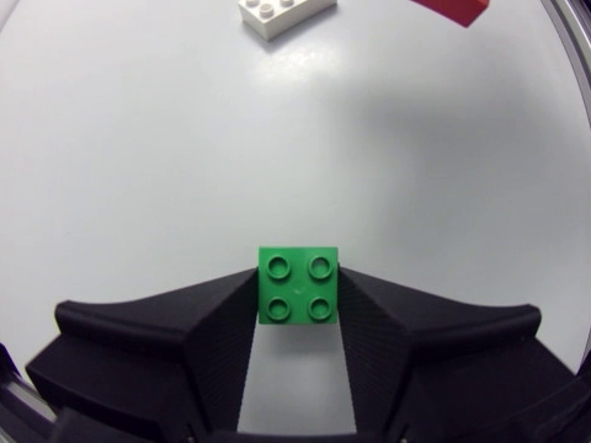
Say which is nearer to the lens: the white brick at pixel 283,12 or the small green brick at pixel 298,286.
A) the white brick B) the small green brick
-> B
the depth at the spot at pixel 350,251?
A) 26cm B) 15cm
-> B
Need depth of the spot at pixel 502,220 from the camera.
A) 8cm B) 28cm C) 15cm
-> C
How far are the white brick at pixel 283,12 and the spot at pixel 350,251 from each other?
A) 9cm B) 5cm C) 15cm
-> C
between the spot at pixel 287,300 and the spot at pixel 176,174 which is further from camera
A) the spot at pixel 176,174 B) the spot at pixel 287,300
-> A
Depth reading at the spot at pixel 271,278?
A) 4cm B) 19cm C) 6cm D) 11cm
-> D
how far away is the spot at pixel 502,153 from the camera in this shot
A) 9cm B) 15cm C) 25cm
-> B
